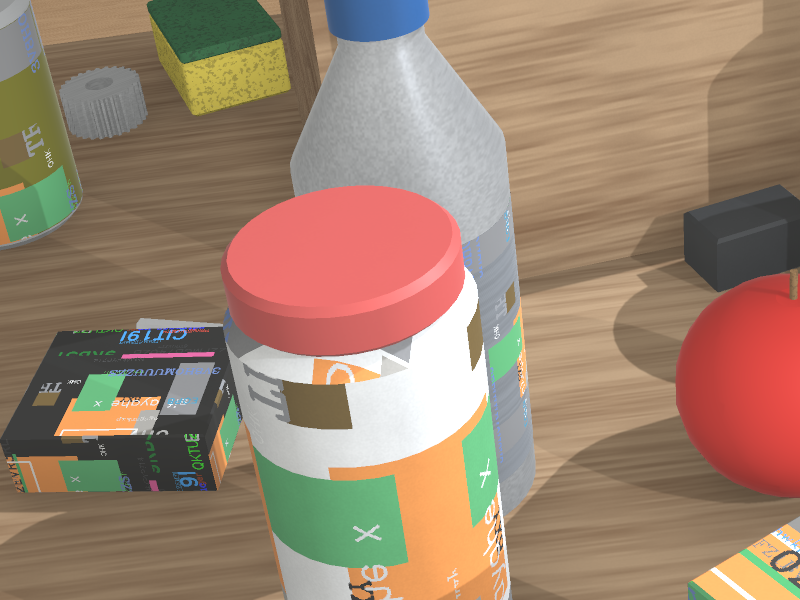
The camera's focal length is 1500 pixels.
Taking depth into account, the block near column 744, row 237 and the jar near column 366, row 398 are 27.1 cm apart.
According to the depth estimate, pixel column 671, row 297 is 60.9 cm from the camera.
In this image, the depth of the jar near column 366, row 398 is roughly 37.3 cm.
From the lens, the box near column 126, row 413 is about 54.4 cm away.
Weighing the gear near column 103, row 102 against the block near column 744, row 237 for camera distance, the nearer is the block.
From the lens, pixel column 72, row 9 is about 353.6 cm away.
